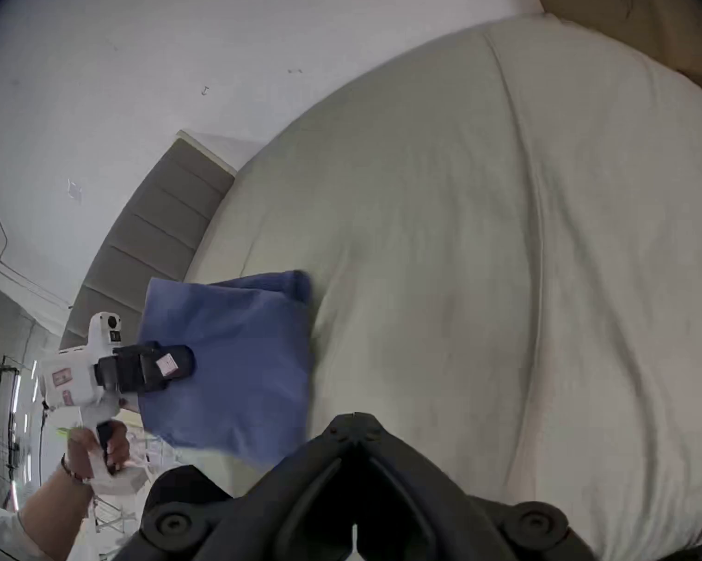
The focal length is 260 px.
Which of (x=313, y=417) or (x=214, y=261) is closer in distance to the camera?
(x=313, y=417)

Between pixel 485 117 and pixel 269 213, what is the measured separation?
46.3cm

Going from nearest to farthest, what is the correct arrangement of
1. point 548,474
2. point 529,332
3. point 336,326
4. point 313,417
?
point 548,474 → point 529,332 → point 313,417 → point 336,326

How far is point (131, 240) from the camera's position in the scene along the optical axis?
725 millimetres

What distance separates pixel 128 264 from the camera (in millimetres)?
706

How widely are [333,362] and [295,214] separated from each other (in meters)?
0.312

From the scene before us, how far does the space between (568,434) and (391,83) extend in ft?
2.548

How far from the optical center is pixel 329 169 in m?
0.484

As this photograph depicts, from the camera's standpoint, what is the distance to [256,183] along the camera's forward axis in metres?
0.807

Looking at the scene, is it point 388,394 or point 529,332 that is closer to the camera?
point 529,332

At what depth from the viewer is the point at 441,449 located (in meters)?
0.153

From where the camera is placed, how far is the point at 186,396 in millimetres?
237

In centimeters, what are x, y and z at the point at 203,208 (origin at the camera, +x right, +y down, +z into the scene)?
(-62.4, -32.0, 98.6)

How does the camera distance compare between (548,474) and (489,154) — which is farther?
(489,154)

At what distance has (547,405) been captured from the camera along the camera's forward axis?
12.6 cm

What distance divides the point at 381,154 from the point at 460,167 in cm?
15.9

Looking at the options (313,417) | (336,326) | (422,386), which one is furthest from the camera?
(336,326)

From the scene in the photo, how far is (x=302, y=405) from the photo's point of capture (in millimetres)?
243

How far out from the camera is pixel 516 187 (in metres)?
0.218

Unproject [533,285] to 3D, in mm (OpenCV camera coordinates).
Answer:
(140, 0, 170)

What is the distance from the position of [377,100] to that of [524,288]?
58.7 centimetres

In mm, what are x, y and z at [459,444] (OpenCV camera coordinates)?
(77, 112, 148)

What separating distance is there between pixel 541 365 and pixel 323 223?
0.335 m
